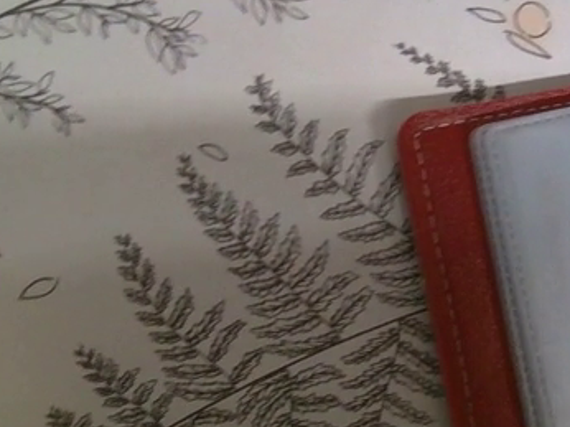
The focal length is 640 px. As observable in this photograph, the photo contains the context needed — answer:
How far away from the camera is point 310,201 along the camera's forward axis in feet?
0.396

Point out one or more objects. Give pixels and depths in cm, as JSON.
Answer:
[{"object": "card holder", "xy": [453, 342], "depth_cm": 12.0}]

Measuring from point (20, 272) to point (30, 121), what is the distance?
0.087 ft

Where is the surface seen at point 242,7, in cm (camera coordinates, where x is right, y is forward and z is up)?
(-0.7, 12.1, 3.8)

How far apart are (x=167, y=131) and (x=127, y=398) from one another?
49mm

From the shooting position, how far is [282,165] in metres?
0.121

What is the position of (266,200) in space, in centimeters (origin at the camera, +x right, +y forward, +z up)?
(-0.3, 12.0, 0.2)

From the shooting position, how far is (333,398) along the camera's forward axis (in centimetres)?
12.0

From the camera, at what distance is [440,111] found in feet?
0.403

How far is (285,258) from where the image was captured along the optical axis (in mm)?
120

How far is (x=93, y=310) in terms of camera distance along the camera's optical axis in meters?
0.117

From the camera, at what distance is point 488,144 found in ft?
0.395

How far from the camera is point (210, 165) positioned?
11.9 cm

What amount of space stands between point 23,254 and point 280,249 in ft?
0.148

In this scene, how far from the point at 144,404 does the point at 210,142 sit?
0.049 metres
